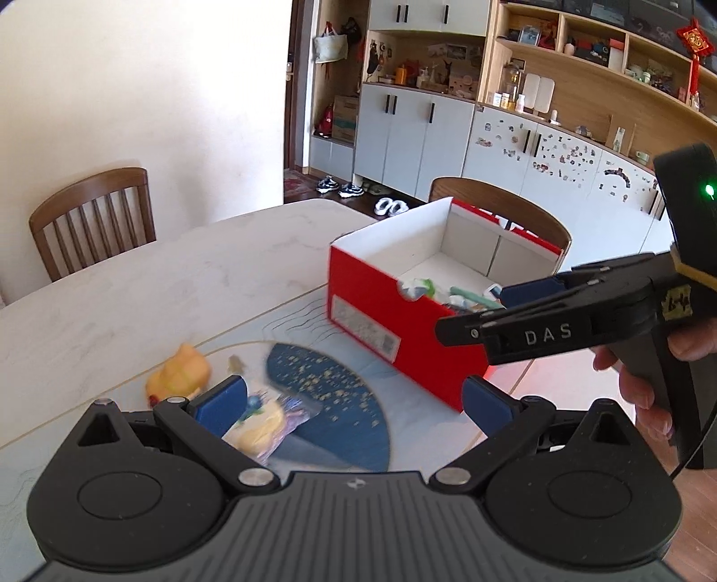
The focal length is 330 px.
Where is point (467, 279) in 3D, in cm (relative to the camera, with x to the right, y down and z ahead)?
(18.2, -3.0, 52.4)

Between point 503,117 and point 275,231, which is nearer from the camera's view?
point 275,231

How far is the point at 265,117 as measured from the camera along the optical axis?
3.807 feet

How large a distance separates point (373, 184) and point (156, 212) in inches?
77.83

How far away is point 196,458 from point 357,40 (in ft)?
10.561

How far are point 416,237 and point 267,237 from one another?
0.851ft

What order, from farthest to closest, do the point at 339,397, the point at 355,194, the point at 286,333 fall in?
1. the point at 355,194
2. the point at 286,333
3. the point at 339,397

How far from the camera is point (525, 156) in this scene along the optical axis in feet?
5.343

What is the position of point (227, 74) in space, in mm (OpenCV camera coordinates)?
(-460, -804, 949)

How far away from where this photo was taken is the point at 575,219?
5.120ft

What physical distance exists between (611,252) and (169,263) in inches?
78.79

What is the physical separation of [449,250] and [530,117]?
158.0 centimetres

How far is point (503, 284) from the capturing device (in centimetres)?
51.9

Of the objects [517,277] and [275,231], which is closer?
[517,277]

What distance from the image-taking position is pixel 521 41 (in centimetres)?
138.9

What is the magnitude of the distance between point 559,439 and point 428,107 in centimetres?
233.1

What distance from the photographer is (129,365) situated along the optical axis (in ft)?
1.057

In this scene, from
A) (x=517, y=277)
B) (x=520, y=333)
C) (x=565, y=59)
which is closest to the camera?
(x=520, y=333)

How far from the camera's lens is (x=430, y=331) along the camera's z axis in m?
0.309

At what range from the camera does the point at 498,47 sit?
1495mm

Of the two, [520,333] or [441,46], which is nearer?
[520,333]

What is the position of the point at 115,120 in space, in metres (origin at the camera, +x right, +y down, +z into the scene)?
(-0.774, -0.573, 0.761)

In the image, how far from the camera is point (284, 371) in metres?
0.350
